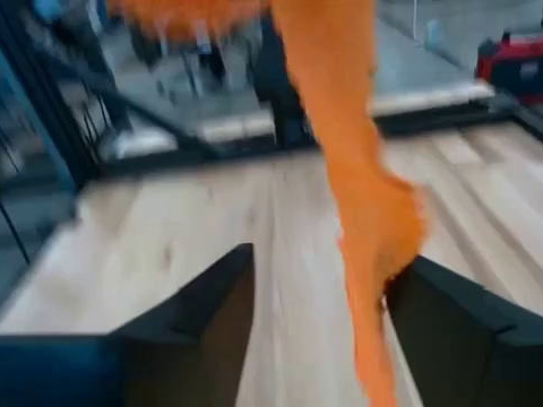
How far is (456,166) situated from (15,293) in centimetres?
60.4

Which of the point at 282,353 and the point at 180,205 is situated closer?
the point at 282,353

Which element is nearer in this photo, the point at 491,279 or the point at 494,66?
the point at 491,279

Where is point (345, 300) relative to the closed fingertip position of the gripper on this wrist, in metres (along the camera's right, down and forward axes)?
(0.059, 0.078, 0.254)

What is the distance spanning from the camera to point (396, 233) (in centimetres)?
8.7

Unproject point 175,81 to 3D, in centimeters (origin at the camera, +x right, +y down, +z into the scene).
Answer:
(-89.8, -114.9, 348.8)

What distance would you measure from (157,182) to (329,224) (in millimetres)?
315

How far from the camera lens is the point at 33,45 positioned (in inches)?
20.38

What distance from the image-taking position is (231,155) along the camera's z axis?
0.619 m

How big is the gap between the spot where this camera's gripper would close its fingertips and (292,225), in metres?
0.364

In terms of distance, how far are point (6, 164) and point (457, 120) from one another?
1.919 meters

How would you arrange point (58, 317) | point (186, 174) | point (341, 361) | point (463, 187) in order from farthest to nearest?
point (186, 174) > point (463, 187) > point (58, 317) > point (341, 361)

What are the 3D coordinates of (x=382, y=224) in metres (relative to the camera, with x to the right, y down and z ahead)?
(0.027, 0.005, 0.086)

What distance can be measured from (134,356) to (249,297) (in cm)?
5.5

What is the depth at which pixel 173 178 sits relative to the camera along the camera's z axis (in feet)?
2.059

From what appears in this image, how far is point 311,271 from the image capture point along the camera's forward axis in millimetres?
403

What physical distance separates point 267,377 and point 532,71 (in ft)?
8.296

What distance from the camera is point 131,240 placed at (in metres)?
0.506

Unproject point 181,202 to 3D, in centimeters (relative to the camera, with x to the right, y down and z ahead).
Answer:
(-13.5, -0.1, 56.1)

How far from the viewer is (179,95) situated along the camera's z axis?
3.454 metres

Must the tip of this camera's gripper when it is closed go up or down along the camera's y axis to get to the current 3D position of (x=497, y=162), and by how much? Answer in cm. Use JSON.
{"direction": "up", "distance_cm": 7.6}

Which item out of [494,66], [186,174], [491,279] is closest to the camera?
[491,279]

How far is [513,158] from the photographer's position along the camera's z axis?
0.503m

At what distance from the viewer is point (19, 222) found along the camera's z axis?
598 millimetres

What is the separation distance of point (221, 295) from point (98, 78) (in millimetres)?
587

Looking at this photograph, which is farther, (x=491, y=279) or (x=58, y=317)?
(x=58, y=317)

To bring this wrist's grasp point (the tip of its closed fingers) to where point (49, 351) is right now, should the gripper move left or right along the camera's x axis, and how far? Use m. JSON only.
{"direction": "left", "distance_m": 0.036}
